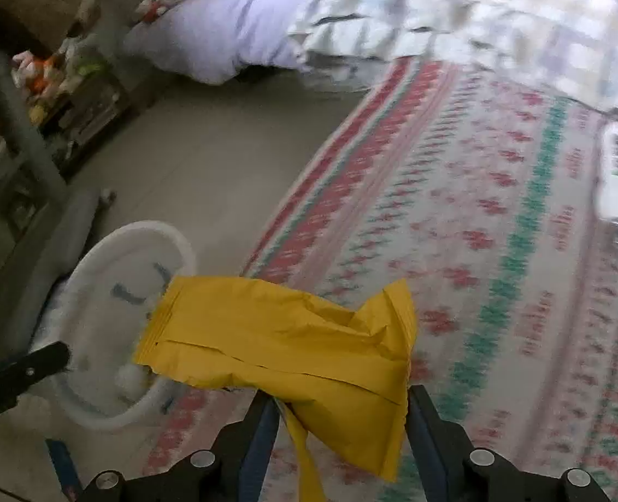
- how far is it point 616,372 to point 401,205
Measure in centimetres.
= 16.0
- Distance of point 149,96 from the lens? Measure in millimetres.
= 1379
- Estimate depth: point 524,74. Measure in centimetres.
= 20.9
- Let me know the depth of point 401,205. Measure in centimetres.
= 20.2
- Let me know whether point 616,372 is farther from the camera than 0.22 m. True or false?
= false
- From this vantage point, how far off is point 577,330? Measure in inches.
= 5.1
